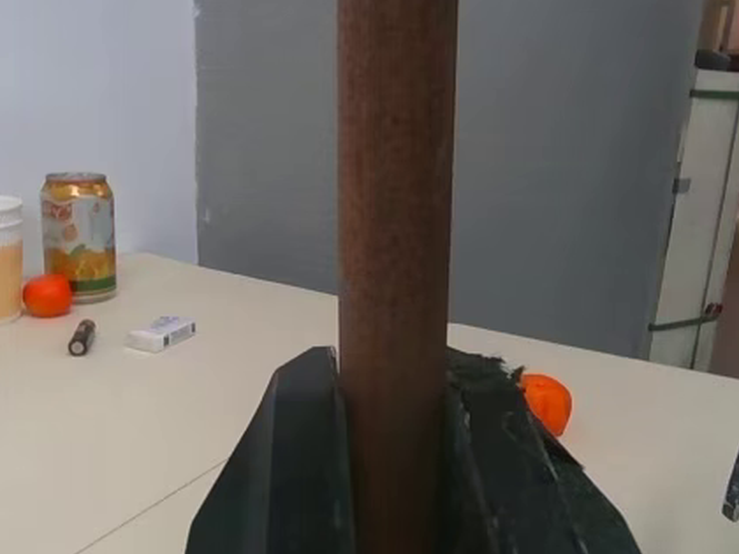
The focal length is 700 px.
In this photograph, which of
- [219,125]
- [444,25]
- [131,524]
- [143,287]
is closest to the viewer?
[444,25]

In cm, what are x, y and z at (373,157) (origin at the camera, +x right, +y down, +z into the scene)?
(0.0, -1.2, 7.3)

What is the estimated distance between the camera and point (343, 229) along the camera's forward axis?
0.08 metres

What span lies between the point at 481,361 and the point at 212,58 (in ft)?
2.88

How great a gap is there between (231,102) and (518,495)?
2.874 ft

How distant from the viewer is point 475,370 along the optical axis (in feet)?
0.27

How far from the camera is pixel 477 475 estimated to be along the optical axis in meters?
0.07

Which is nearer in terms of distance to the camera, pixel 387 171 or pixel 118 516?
pixel 387 171

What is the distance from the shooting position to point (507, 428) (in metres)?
0.07

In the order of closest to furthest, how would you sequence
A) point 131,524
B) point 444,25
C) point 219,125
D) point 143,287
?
point 444,25, point 131,524, point 143,287, point 219,125

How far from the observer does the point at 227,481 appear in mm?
67

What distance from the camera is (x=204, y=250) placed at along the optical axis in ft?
3.13

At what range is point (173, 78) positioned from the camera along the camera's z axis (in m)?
0.86

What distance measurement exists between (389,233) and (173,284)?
0.69 metres

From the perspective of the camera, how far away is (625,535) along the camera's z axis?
6.4cm

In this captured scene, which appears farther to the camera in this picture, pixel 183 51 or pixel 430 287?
pixel 183 51

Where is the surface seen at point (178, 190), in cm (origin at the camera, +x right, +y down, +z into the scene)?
(-24.8, -11.1, 90.3)

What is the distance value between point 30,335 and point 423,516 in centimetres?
55.9

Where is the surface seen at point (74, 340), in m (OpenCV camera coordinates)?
(-0.226, 0.049, 0.522)

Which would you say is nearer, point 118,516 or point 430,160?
point 430,160

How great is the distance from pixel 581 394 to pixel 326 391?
452 mm

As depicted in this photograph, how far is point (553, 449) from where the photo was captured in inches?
2.79
